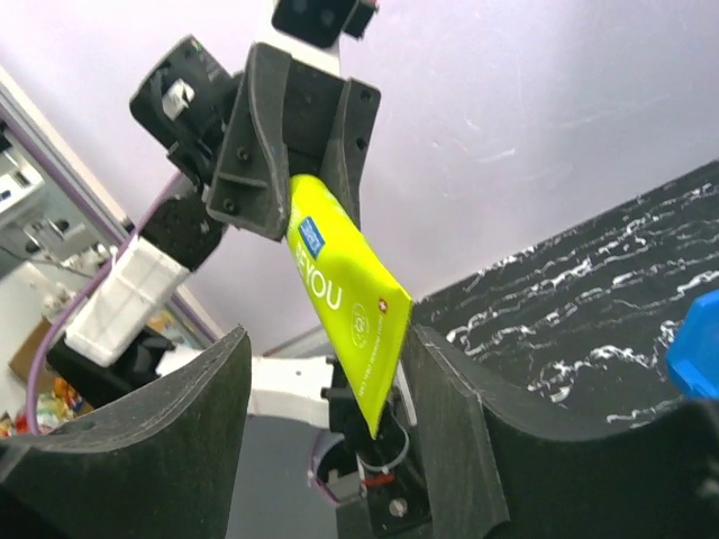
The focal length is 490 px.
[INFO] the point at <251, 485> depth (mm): 656
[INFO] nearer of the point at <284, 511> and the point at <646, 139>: point at <284, 511>
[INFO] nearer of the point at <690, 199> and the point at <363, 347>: point at <363, 347>
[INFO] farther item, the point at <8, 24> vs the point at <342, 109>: point at <8, 24>
